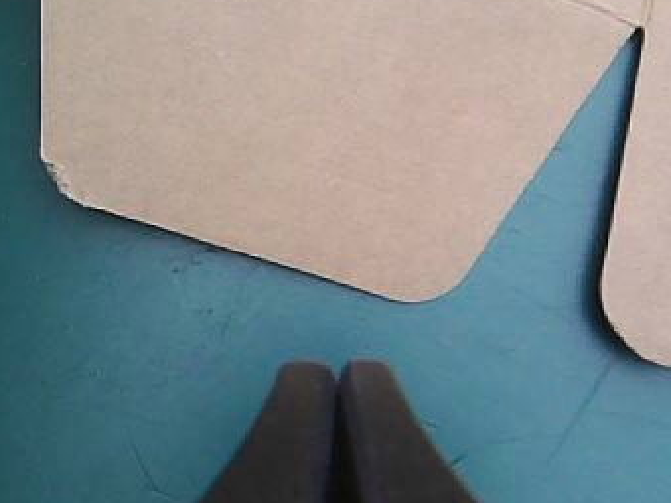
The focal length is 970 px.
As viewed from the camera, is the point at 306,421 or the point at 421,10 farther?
the point at 421,10

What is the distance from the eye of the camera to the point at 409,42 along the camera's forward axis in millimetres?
274

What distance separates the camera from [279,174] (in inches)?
10.84

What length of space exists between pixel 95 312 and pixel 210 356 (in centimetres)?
3.4

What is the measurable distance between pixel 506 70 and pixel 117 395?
14.3 centimetres

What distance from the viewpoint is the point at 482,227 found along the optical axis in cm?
27.9

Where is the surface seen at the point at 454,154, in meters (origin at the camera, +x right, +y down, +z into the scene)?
(0.034, -0.028, 0.277)

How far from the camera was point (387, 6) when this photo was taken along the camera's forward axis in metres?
0.27

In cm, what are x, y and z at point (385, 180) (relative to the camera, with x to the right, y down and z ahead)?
(1.4, -2.0, 27.6)

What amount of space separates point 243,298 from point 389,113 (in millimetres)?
67

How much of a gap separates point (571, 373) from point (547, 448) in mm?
22

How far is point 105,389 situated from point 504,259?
0.12 metres

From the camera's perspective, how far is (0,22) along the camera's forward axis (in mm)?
282

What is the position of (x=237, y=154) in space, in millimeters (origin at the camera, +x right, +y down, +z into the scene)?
(-28, -27, 275)

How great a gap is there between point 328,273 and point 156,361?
54 mm

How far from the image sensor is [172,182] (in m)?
0.28

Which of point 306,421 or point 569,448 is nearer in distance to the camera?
point 306,421

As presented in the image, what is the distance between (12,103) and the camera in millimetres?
280

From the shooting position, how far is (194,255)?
0.28 m

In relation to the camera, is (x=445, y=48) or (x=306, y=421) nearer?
(x=306, y=421)

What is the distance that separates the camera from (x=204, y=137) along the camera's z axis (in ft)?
0.90
